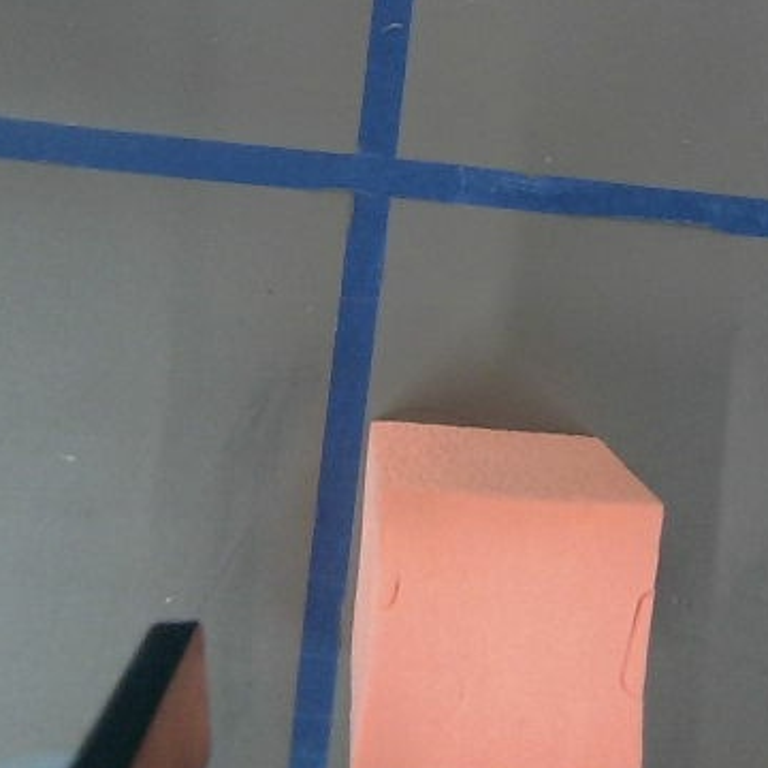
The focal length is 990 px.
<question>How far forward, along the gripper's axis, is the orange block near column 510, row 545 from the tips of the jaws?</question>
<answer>~3.6 centimeters</answer>
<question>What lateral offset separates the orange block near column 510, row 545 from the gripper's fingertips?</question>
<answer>0.5 centimeters right</answer>
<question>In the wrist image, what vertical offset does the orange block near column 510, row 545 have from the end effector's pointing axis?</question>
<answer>0.1 centimeters up</answer>
